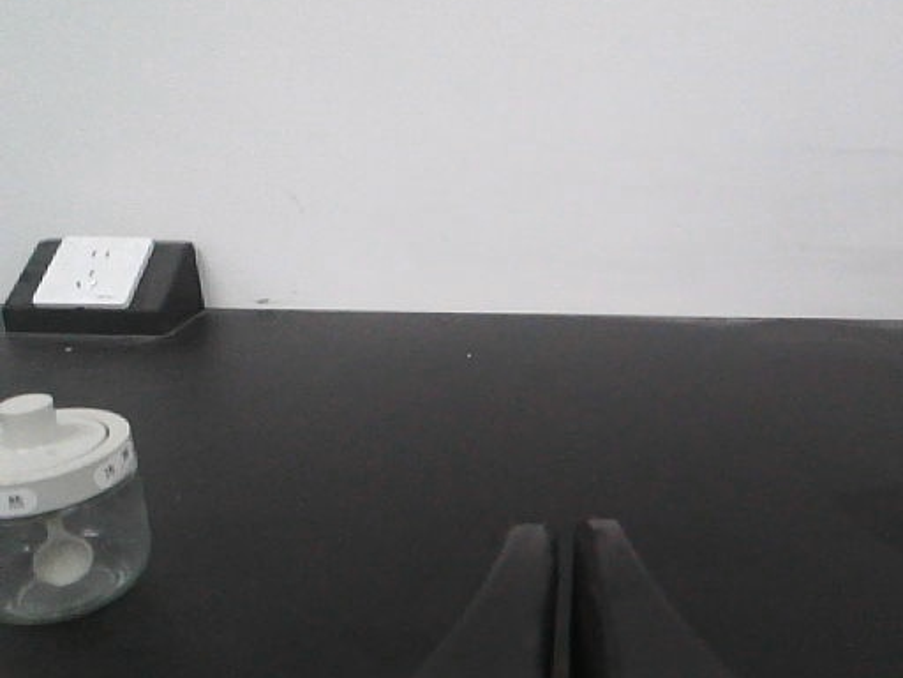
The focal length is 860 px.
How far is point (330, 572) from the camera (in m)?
0.45
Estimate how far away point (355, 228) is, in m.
0.85
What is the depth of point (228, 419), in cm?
62.4
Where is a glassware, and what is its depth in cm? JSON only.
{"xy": [62, 512], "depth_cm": 37.9}
